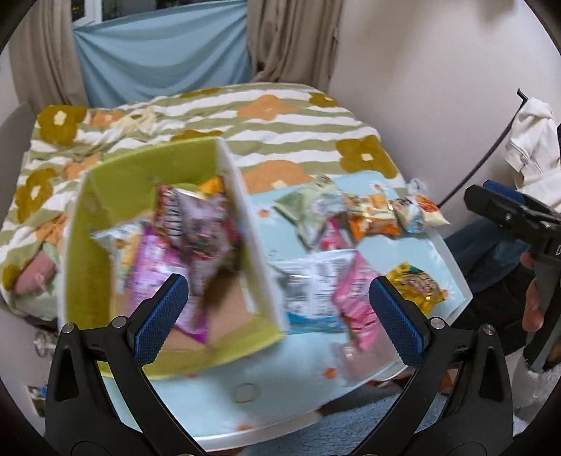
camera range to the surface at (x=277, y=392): 23.6 cm
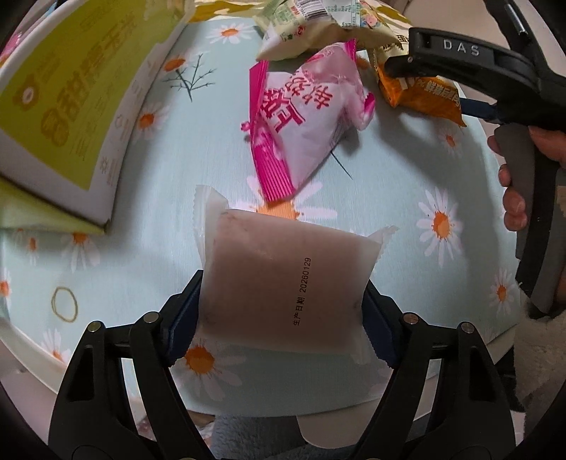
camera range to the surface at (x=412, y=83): 14.6 cm
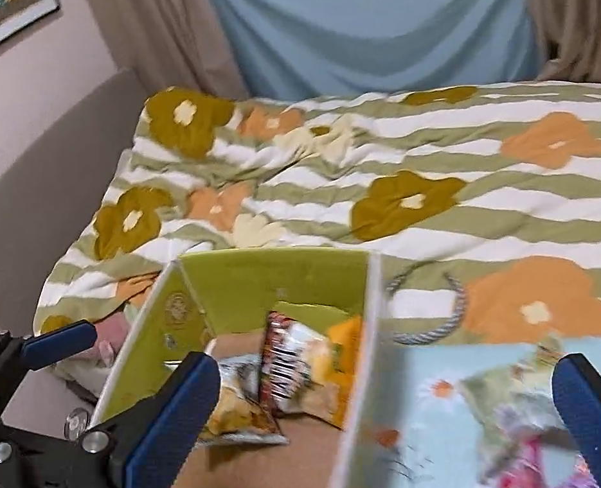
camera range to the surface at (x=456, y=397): 35.4 cm
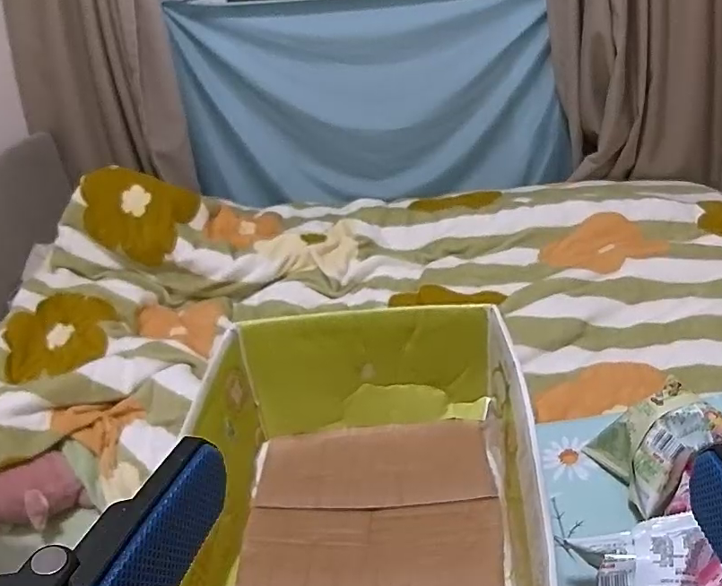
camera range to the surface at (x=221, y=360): 51.9 cm
